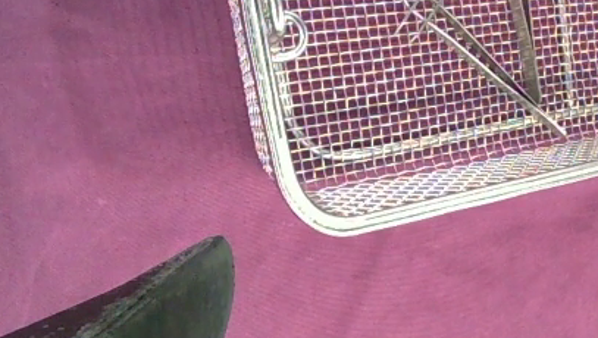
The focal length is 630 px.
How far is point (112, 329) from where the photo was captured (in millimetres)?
98

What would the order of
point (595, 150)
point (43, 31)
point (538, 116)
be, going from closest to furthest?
point (43, 31), point (595, 150), point (538, 116)

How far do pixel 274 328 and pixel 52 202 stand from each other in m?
0.107

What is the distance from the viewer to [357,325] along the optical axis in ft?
1.005

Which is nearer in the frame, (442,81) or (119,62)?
(119,62)

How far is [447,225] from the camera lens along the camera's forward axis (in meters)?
0.313

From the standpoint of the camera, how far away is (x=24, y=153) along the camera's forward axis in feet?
0.870

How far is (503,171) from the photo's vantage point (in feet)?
0.893

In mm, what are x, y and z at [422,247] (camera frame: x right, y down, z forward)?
(62, 39, 311)

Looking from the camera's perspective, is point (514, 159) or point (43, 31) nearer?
point (43, 31)

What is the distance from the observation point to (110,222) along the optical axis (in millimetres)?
275

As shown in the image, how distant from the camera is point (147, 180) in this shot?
27.7 cm

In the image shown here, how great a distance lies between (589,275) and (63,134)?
0.906ft

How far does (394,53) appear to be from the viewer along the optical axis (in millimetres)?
299

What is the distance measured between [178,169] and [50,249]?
5.7cm

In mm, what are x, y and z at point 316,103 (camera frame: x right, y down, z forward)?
(9, -29, 288)

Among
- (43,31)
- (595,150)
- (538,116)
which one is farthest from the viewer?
(538,116)

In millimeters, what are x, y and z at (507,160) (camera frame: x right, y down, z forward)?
(103, -4, 300)

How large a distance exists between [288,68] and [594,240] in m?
0.199

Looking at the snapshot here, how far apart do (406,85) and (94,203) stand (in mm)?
146

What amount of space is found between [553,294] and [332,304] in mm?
129

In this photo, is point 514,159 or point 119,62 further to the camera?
point 514,159

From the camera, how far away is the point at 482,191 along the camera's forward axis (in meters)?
0.248
